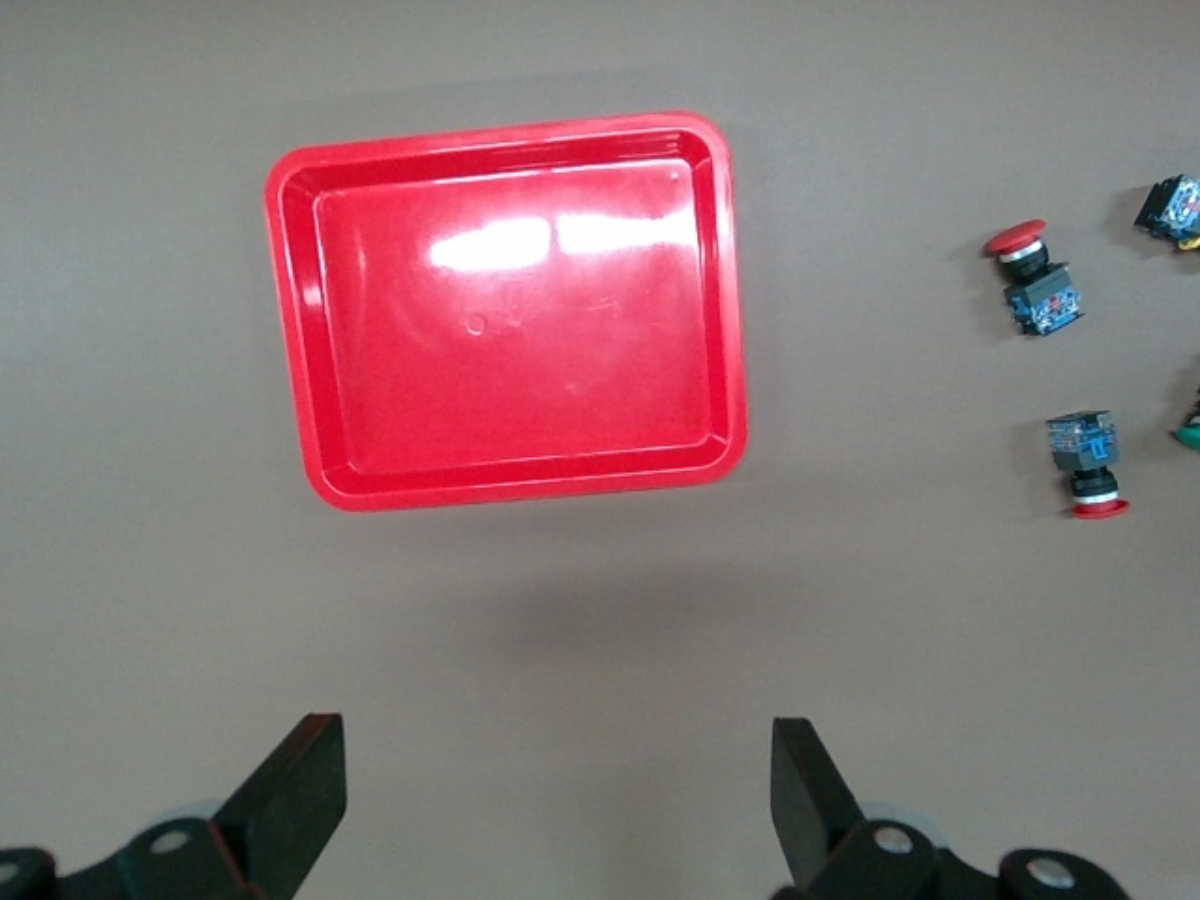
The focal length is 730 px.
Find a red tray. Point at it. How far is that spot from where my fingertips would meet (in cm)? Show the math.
Where the fingertips would meet: pixel (560, 733), depth ≈ 16.4 cm
Red tray: pixel (510, 299), depth ≈ 54.8 cm
Ahead = object depth - fingertip depth = 54.8 - 16.4 = 38.4 cm
Right of the fingertips ≈ -6.1 cm
Down from the fingertips ≈ -18.2 cm
Distance = sqrt(ahead^2 + right^2 + down^2) = sqrt(38.4^2 + (-6.1)^2 + (-18.2)^2) = 42.9 cm
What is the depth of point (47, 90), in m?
0.530
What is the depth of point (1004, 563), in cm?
57.5
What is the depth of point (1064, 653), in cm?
58.6
